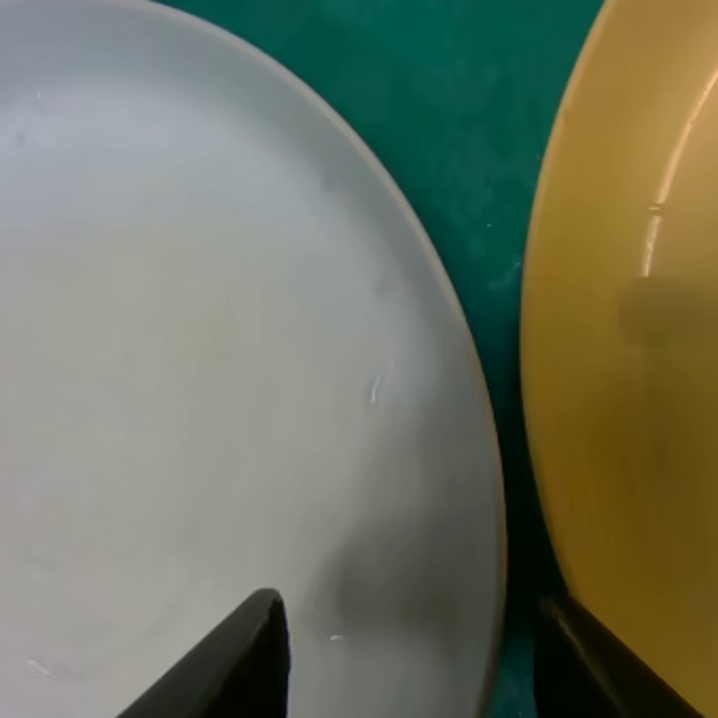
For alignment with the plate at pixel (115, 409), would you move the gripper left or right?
left
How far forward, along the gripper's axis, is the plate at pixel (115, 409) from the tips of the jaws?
47mm
